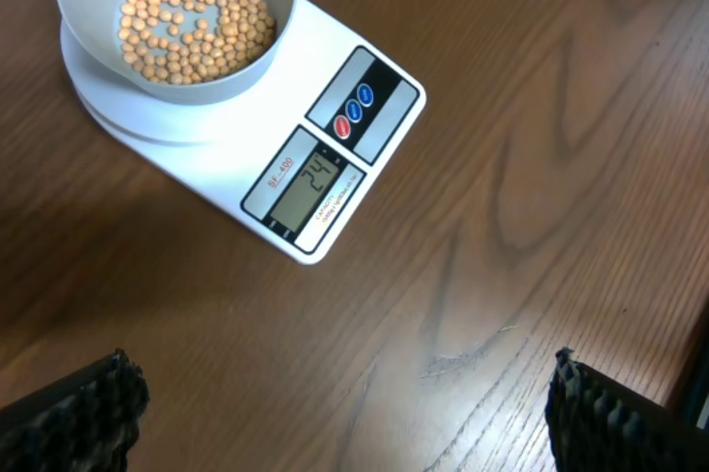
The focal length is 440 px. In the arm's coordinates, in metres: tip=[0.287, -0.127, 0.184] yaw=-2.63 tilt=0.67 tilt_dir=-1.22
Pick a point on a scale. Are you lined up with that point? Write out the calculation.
Scale: pixel (280, 151)
Going straight down, the gripper lands at: (310, 344)
Gap right in the picture: about -0.024 m
Gap up in the picture: about 0.121 m
Picture right, in the arm's axes = (cos(yaw), sin(yaw)) = (cos(-2.63), sin(-2.63)) = (-0.872, -0.490)
Picture up, in the arm's axes = (-sin(yaw), cos(yaw)) = (0.490, -0.872)
Move = gap right * picture right + gap up * picture up = -0.024 * (-0.872, -0.490) + 0.121 * (0.490, -0.872) = (0.080, -0.094) m
Target = tip + move = (0.287, -0.127) + (0.080, -0.094) = (0.367, -0.221) m
Length of the move = sqrt(0.080^2 + (-0.094)^2) = 0.123 m
Lined up (within 0.02 m)? 0.123 >= 0.02, so no
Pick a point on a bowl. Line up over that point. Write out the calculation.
Bowl: pixel (80, 10)
Going straight down, the gripper lands at: (310, 344)
Gap right in the picture: about -0.125 m
Gap up in the picture: about 0.169 m
Picture right, in the arm's axes = (cos(yaw), sin(yaw)) = (cos(-2.63), sin(-2.63)) = (-0.872, -0.490)
Picture up, in the arm's axes = (-sin(yaw), cos(yaw)) = (0.490, -0.872)
Move = gap right * picture right + gap up * picture up = -0.125 * (-0.872, -0.490) + 0.169 * (0.490, -0.872) = (0.192, -0.086) m
Target = tip + move = (0.287, -0.127) + (0.192, -0.086) = (0.479, -0.213) m
Length of the move = sqrt(0.192^2 + (-0.086)^2) = 0.210 m
Lined up before moving (within 0.02 m)? 0.210 >= 0.02, so no
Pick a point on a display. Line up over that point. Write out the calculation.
Display: pixel (312, 182)
Going straight down, the gripper lands at: (310, 344)
Gap right in the picture: about -0.003 m
Gap up in the picture: about 0.103 m
Picture right, in the arm's axes = (cos(yaw), sin(yaw)) = (cos(-2.63), sin(-2.63)) = (-0.872, -0.490)
Picture up, in the arm's axes = (-sin(yaw), cos(yaw)) = (0.490, -0.872)
Move = gap right * picture right + gap up * picture up = -0.003 * (-0.872, -0.490) + 0.103 * (0.490, -0.872) = (0.053, -0.088) m
Target = tip + move = (0.287, -0.127) + (0.053, -0.088) = (0.340, -0.215) m
Length of the move = sqrt(0.053^2 + (-0.088)^2) = 0.103 m
Lined up before moving (within 0.02 m)? 0.103 >= 0.02, so no
